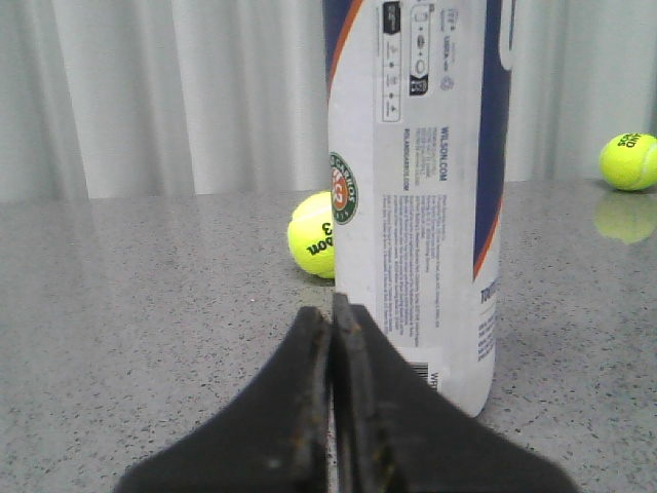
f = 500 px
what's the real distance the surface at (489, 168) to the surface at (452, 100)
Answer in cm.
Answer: 3.2 cm.
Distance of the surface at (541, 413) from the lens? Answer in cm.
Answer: 24.3 cm.
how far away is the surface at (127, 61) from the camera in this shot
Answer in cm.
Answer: 63.3 cm.
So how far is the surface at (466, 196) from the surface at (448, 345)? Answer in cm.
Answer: 6.4 cm.
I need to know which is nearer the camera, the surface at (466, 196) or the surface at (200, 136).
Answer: The surface at (466, 196).
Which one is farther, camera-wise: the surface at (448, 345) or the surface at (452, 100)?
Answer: The surface at (448, 345).
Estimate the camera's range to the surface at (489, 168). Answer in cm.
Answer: 19.4 cm.
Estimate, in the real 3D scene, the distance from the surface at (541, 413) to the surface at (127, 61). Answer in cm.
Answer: 60.3 cm.
